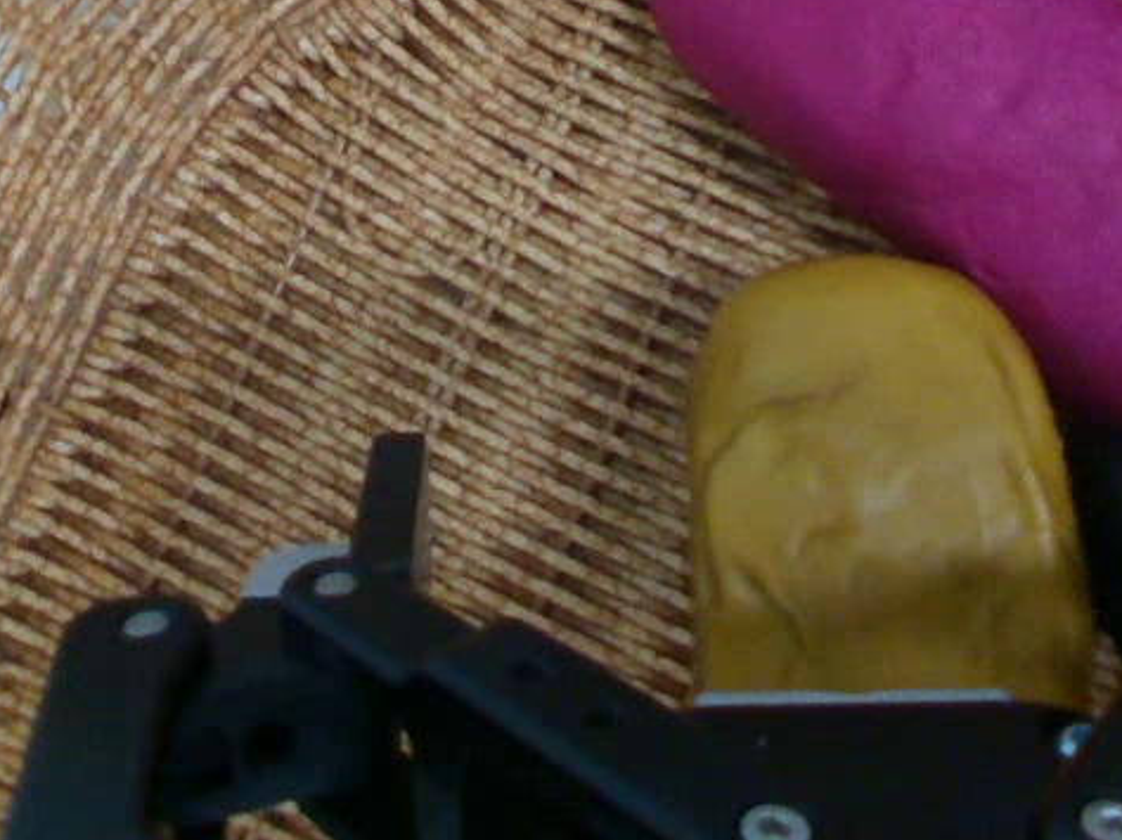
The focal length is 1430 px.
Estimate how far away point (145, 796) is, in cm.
10.4
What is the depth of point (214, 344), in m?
0.248
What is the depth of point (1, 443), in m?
0.246
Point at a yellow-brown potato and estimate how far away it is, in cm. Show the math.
Position in the image: (884, 479)
Endpoints: (692, 483), (1068, 483)
Size in the image = 1068 - 692 = 376 px
True size ~ 4.4 cm
Distance = focal length * true size / size in the image = 1430 * 4.4 / 376 = 16.7 cm
